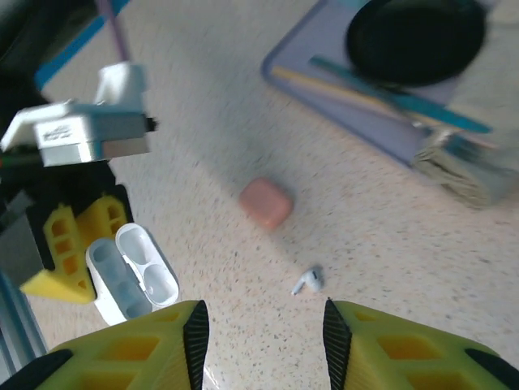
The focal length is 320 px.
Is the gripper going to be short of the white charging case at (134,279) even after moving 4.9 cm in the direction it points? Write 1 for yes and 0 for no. 1
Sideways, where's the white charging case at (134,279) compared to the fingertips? 8.3 cm to the left
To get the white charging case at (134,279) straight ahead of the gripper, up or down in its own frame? down
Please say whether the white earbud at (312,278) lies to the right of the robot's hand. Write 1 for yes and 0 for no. 1
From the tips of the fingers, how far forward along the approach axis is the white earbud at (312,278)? 17.9 cm
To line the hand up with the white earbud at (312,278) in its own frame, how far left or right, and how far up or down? 4.9 cm to the right, 13.7 cm down
